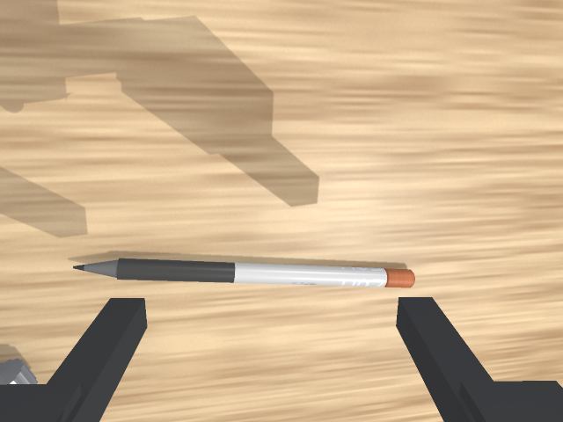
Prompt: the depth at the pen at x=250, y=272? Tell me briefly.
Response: Depth: 17.5 cm.

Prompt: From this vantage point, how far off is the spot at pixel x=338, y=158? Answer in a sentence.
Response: The camera is 17.3 cm from the spot at pixel x=338, y=158.

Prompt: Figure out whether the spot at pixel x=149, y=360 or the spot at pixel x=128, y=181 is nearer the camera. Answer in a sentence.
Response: That would be the spot at pixel x=128, y=181.

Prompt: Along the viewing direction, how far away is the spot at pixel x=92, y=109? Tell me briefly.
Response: 15.0 cm or so.

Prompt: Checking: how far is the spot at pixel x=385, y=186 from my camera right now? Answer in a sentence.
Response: It's 18.1 cm away.

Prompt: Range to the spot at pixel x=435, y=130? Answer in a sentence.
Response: I'd estimate 17.7 cm.

